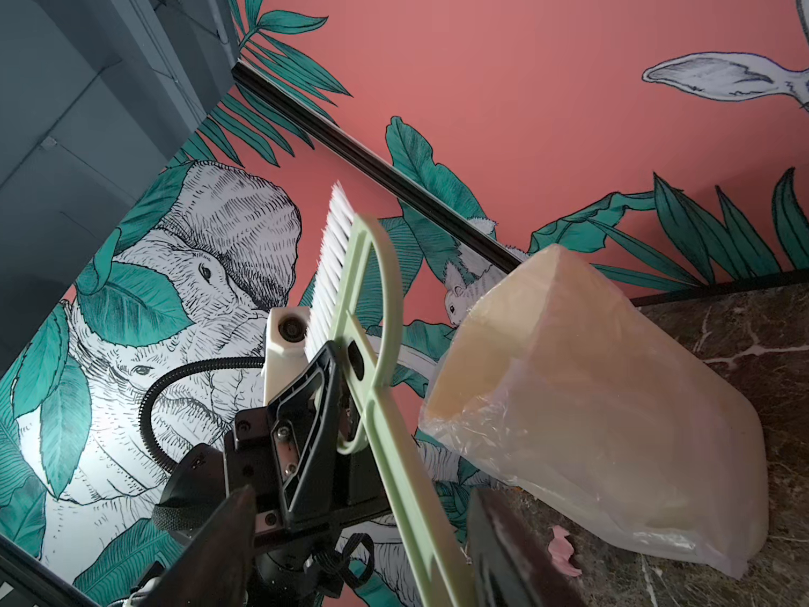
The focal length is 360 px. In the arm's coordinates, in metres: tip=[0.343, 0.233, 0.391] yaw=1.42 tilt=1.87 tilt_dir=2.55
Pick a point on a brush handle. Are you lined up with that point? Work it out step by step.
Brush handle: pixel (443, 576)
Going straight down, the gripper lands at: (419, 554)
Offset right in the picture ≈ 0.002 m
Offset up in the picture ≈ -0.009 m
Picture right, in the arm's axes = (cos(yaw), sin(yaw)) = (cos(1.42), sin(1.42)) = (0.150, 0.989)
Picture up, in the arm's axes = (-sin(yaw), cos(yaw)) = (-0.989, 0.150)
Move = offset right * picture right + offset up * picture up = 0.002 * (0.150, 0.989) + (-0.009) * (-0.989, 0.150) = (0.009, 0.001) m
Target = tip + move = (0.343, 0.233) + (0.009, 0.001) = (0.352, 0.234) m
Length of the move = sqrt(0.009^2 + 0.001^2) = 0.009 m
Lined up (within 0.02 m)? 0.009 < 0.02, so yes
